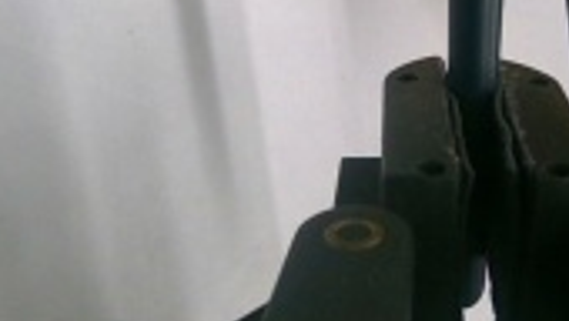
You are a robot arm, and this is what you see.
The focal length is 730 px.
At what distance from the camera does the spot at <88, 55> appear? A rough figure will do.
Its depth is about 12 centimeters.
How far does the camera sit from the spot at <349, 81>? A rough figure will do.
Roughly 18 centimeters.
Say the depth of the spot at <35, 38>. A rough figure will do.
Roughly 11 centimeters.
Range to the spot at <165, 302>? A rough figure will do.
Close to 13 centimeters.
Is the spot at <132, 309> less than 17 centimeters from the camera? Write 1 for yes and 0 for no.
1
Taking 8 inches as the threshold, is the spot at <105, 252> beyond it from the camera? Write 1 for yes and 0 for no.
0
